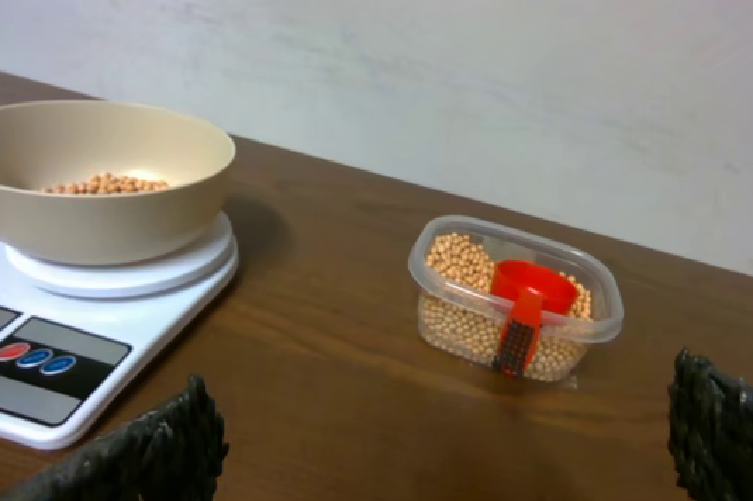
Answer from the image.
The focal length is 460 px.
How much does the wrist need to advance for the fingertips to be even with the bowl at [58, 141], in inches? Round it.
11 inches

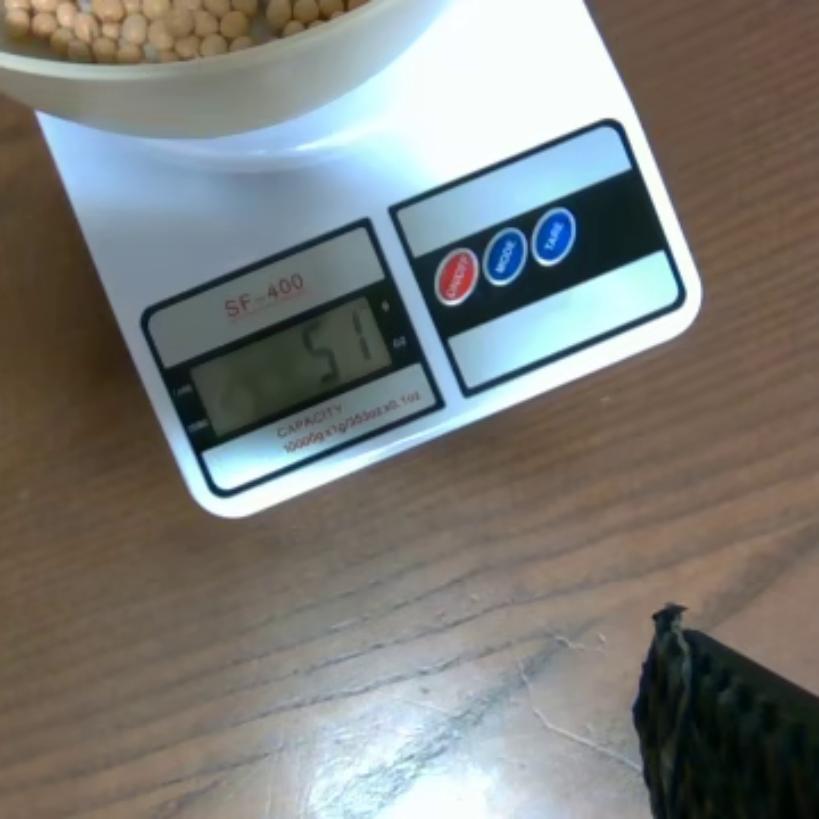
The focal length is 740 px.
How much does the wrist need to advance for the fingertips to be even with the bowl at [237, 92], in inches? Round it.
3 inches

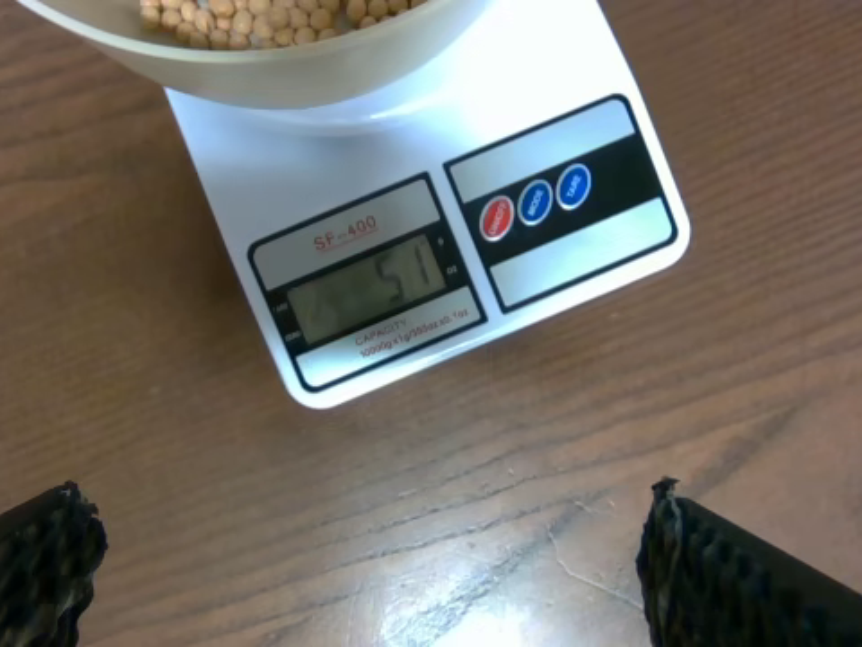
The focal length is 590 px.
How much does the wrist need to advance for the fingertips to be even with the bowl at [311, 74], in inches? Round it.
3 inches

